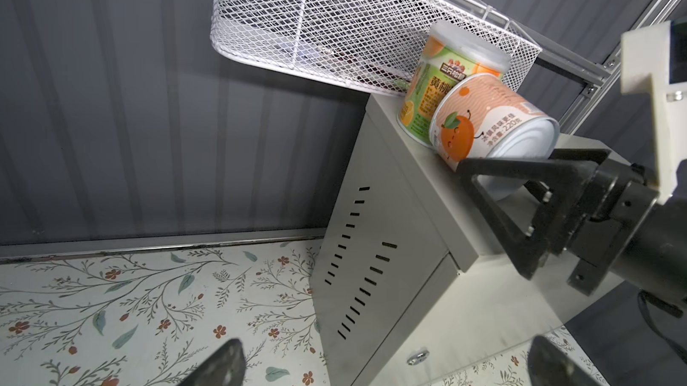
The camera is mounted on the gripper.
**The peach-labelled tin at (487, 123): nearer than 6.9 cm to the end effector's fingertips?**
nope

